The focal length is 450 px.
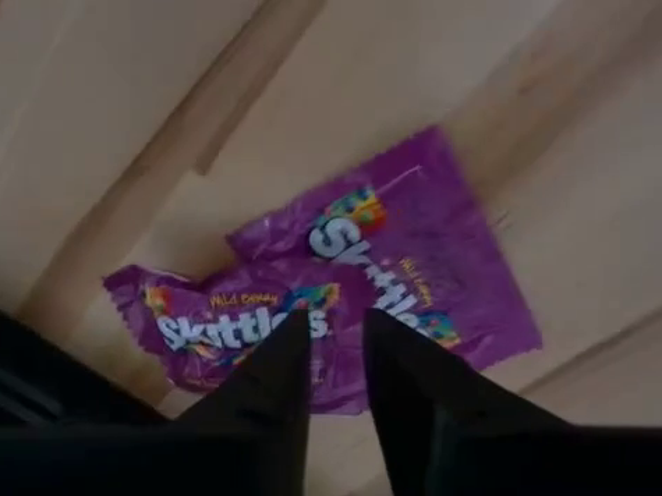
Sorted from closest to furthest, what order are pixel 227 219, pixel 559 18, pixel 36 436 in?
1. pixel 36 436
2. pixel 559 18
3. pixel 227 219

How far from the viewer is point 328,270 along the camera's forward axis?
139 mm

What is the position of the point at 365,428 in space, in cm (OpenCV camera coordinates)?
(1.3, 7.2, 18.1)

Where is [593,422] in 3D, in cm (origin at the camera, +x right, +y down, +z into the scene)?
(9.6, 6.4, 17.4)

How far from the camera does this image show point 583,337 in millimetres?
158

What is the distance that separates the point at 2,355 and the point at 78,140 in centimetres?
9.5

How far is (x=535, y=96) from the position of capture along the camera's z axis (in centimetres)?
12.4

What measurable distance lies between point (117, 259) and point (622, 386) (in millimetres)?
182

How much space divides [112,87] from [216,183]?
0.041 metres

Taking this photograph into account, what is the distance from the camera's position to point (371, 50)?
0.396 feet

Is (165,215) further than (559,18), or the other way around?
(165,215)

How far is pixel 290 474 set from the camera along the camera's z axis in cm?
6.7

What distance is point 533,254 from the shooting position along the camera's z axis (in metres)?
0.145

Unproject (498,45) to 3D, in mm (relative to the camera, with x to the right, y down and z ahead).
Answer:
(42, -52, 119)

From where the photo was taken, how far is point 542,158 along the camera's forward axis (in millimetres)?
132

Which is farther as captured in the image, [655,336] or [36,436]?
[655,336]

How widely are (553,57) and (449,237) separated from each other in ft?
0.175

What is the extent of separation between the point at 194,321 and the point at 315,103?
0.076 metres

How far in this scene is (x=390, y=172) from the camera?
0.433 ft

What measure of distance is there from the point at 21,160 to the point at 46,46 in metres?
0.038

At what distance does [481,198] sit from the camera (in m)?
0.137

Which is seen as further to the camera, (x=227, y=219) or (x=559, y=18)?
(x=227, y=219)

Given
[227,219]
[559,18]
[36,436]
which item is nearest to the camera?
[36,436]
